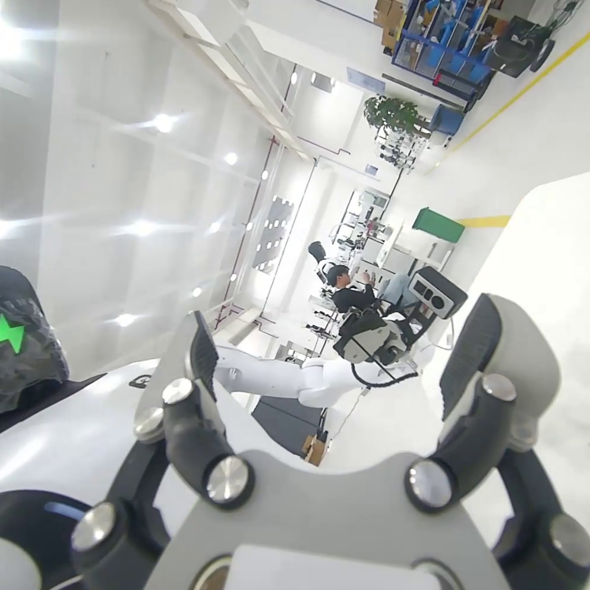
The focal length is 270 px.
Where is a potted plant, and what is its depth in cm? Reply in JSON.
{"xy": [384, 111], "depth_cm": 501.9}
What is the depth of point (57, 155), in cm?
318.0
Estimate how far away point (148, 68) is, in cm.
373.0
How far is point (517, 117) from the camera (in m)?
2.61
